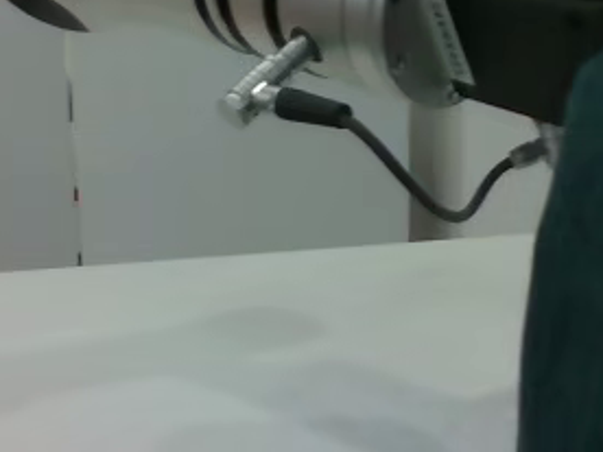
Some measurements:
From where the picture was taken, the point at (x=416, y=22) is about 38 cm away.
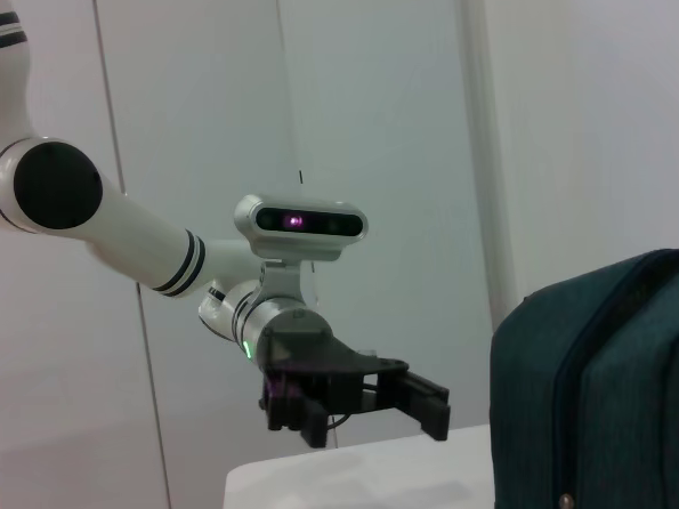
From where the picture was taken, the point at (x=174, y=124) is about 148 cm away.
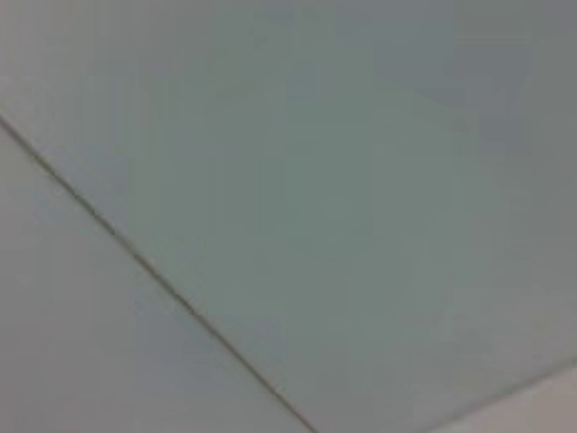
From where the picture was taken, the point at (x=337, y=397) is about 46 cm away.
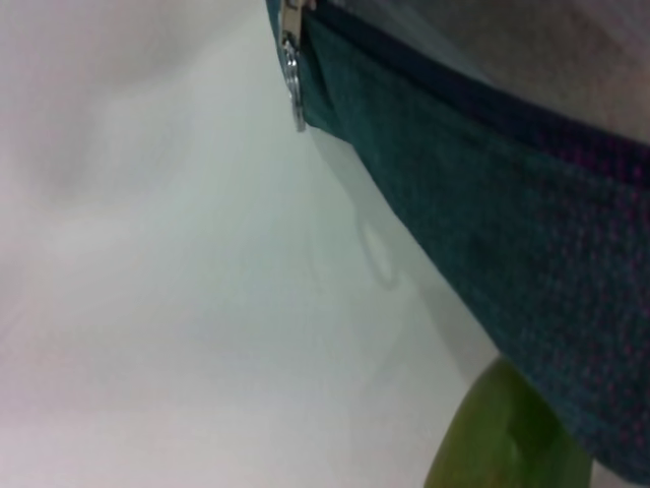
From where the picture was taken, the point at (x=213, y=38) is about 25 cm away.
